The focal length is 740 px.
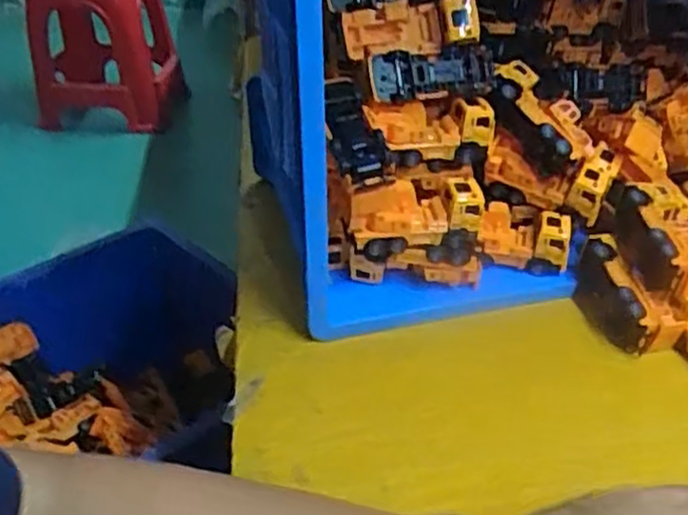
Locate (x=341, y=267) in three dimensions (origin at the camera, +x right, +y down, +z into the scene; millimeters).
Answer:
(-1, 8, 603)

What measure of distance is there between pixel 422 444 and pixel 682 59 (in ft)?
1.647

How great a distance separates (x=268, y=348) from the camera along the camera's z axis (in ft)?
1.821

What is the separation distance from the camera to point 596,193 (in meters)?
0.577

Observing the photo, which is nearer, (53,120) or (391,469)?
(391,469)

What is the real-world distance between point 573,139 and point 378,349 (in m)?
0.225

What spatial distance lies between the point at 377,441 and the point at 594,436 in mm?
145

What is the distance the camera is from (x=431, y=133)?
0.572 meters

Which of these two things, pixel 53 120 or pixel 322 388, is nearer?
pixel 322 388

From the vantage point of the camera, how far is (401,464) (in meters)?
0.468

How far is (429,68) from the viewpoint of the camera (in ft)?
1.801

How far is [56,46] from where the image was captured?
8.486ft

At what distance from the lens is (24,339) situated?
86.4cm

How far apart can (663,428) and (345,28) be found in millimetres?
363

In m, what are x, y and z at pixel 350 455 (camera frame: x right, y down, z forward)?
(0.005, 0.127, 0.476)

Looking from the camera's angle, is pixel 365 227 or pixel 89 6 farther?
pixel 89 6

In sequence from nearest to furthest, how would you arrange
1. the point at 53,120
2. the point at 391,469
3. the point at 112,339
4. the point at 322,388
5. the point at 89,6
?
the point at 391,469 < the point at 322,388 < the point at 112,339 < the point at 89,6 < the point at 53,120

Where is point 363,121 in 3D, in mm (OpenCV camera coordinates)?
(15, -97, 536)

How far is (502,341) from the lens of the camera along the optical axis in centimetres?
55.8

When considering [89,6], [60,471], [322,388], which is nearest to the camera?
[60,471]

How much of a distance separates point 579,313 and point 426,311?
124mm

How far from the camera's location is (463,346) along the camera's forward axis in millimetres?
549

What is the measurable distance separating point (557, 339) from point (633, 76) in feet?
0.969
